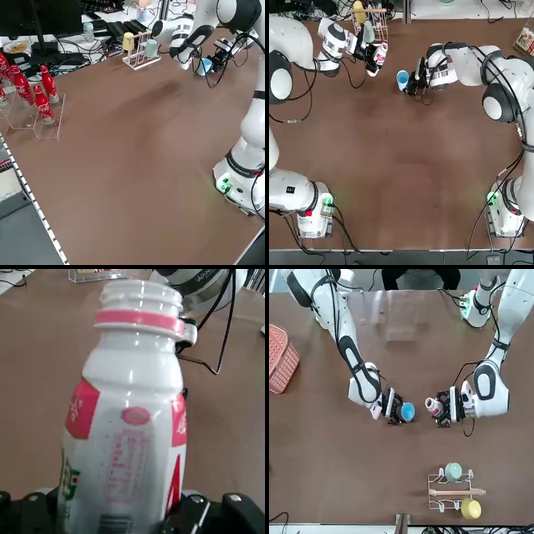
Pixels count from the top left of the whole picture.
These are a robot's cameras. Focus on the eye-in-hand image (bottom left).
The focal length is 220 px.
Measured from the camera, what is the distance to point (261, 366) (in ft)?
2.031

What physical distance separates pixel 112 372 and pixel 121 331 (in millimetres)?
18

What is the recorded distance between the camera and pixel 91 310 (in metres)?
0.726

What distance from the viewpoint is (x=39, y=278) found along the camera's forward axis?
881mm

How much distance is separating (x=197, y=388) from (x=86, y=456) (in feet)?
1.457

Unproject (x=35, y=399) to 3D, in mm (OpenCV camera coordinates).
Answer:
(-181, -5, 397)

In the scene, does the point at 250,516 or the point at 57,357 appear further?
the point at 57,357

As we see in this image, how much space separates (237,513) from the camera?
0.092 m

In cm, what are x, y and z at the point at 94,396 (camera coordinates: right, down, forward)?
(-1.5, -0.2, 8.6)

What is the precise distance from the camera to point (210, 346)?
26.04 inches

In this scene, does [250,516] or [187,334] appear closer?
[250,516]

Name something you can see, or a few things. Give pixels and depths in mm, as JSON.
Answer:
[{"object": "white bottle", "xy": [126, 412], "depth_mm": 85}]

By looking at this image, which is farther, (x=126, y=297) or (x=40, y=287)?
(x=40, y=287)

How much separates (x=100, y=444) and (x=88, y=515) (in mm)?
32

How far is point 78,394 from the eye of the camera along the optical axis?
0.091 metres

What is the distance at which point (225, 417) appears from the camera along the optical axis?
0.438 meters

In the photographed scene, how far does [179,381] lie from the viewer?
3.78 inches

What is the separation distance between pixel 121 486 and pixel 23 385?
399 mm
